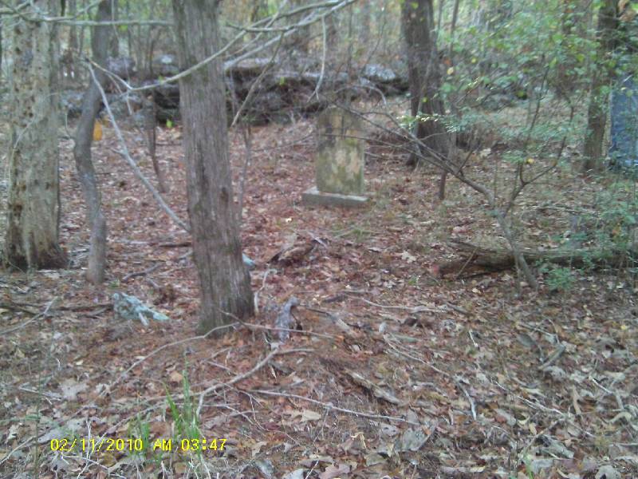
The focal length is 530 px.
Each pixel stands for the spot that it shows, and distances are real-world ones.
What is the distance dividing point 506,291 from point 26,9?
5.12 meters

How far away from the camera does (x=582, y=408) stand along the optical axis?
4.03 meters

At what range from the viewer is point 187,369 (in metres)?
3.76

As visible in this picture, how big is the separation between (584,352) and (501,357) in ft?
2.51

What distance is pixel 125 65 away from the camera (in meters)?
12.5

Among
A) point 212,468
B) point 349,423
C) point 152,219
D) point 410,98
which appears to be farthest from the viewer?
point 410,98

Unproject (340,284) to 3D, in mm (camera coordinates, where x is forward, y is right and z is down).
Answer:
(5738, 229, 489)

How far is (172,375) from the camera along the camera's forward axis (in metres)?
3.72

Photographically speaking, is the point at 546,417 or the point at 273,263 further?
the point at 273,263

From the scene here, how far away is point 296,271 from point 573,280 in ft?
9.54

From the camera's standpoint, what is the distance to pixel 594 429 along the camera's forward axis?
12.5 ft

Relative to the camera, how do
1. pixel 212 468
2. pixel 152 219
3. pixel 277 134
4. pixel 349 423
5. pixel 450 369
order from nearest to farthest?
1. pixel 212 468
2. pixel 349 423
3. pixel 450 369
4. pixel 152 219
5. pixel 277 134

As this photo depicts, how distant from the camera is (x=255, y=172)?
10.4m

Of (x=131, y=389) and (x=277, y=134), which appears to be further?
(x=277, y=134)

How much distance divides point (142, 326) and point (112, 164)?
684cm

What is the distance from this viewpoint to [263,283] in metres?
5.41

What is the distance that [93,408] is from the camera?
3398 mm

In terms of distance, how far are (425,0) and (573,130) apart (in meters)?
5.18

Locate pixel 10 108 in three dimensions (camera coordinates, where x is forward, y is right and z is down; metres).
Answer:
(5.34, -3.11, -1.32)

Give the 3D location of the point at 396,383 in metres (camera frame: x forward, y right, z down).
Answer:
(3.96, 0.58, 1.08)

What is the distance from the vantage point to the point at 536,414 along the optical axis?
3.88 meters

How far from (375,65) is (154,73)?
536 cm

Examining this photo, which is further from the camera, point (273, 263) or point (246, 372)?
point (273, 263)
